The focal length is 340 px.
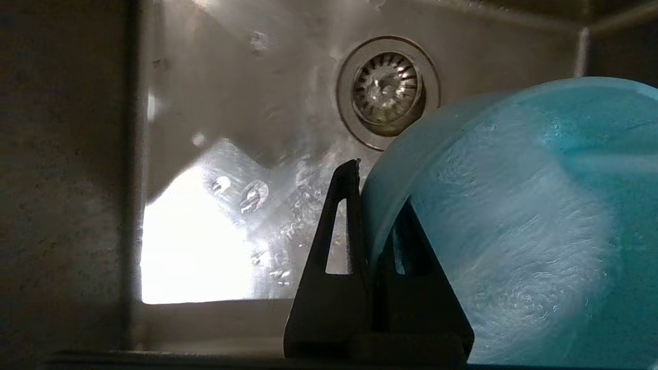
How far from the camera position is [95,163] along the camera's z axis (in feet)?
0.748

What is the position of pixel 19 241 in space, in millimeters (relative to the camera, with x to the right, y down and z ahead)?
(-150, 25, 161)

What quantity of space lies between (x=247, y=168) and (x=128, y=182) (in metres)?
0.101

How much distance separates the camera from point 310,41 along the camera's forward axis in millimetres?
315

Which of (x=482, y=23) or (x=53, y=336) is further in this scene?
(x=482, y=23)

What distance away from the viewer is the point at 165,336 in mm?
315

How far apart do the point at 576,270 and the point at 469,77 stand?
26.0cm

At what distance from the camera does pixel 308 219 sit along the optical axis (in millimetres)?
336

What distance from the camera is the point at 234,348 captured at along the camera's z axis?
331mm

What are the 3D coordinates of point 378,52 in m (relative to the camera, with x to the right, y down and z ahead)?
(0.047, -0.136, 0.332)

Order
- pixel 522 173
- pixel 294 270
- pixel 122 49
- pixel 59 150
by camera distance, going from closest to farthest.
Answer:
pixel 522 173, pixel 59 150, pixel 122 49, pixel 294 270

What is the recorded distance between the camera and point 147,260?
0.305 metres

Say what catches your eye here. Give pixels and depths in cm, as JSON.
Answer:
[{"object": "blue bowl", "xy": [514, 221], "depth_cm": 14.9}]

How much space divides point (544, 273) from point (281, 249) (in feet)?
0.767

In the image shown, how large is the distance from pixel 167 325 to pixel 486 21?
44.1 cm

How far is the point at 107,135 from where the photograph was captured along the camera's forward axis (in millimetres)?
242

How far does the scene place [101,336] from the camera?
252 mm

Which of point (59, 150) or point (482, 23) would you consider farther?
point (482, 23)
